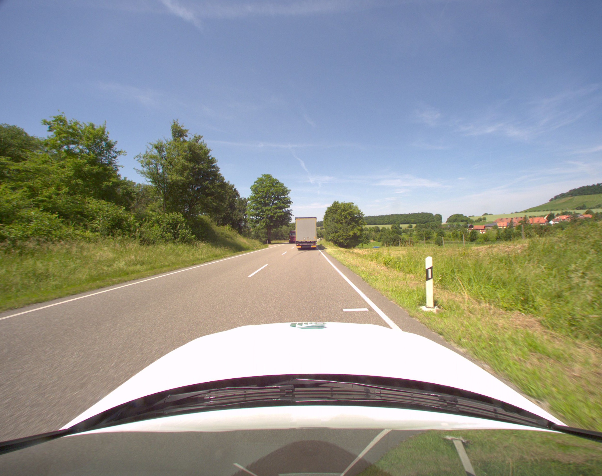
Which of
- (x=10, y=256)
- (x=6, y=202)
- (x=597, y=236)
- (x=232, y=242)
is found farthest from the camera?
(x=232, y=242)

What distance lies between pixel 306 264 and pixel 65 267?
10.4 metres

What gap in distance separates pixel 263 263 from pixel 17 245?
398 inches

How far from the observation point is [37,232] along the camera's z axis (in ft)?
34.8

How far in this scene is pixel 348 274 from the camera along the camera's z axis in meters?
9.08

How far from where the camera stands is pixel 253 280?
319 inches

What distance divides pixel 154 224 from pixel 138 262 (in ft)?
33.0

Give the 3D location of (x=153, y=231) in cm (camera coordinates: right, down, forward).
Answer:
(-1365, -48, 2026)

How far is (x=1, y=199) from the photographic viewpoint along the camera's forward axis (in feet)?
43.4

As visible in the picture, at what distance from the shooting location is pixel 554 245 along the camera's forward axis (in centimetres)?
608

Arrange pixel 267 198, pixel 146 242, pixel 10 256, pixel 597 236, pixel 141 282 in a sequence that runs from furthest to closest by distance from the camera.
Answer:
pixel 267 198, pixel 146 242, pixel 10 256, pixel 141 282, pixel 597 236

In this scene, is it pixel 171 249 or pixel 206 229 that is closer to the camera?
pixel 171 249

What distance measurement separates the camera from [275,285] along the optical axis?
7129 millimetres

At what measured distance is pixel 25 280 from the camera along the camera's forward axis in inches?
285

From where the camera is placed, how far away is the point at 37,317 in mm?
4505

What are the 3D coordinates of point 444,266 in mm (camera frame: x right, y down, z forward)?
(4286, 902, 6947)

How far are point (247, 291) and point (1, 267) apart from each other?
9.22 metres

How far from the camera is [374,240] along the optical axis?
13.2 meters

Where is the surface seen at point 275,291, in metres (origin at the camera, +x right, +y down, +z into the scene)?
(-0.87, 1.55, 6.50)

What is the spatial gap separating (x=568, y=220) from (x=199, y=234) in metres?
28.3

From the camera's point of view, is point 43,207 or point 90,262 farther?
point 43,207

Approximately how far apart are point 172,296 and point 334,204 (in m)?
56.1

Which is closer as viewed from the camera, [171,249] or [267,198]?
[171,249]
